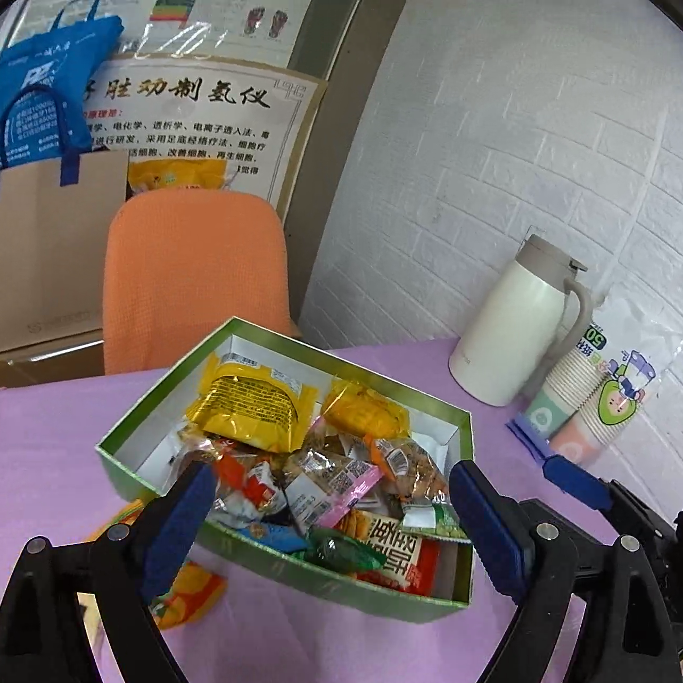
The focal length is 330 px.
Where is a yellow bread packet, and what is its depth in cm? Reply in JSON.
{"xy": [249, 402], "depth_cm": 25.5}
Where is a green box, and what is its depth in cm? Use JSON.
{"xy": [137, 452], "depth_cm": 23.9}
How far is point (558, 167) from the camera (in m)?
0.365
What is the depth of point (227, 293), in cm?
58.4
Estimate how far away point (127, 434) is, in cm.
21.8
